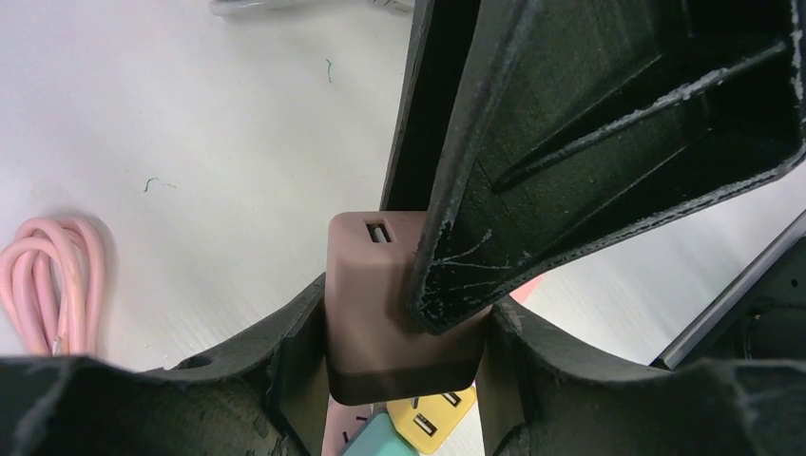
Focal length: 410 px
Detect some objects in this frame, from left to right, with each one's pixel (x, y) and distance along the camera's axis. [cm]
1. pink coiled cable: [72, 245]; 22.2 cm
2. yellow plastic block: [425, 422]; 19.6 cm

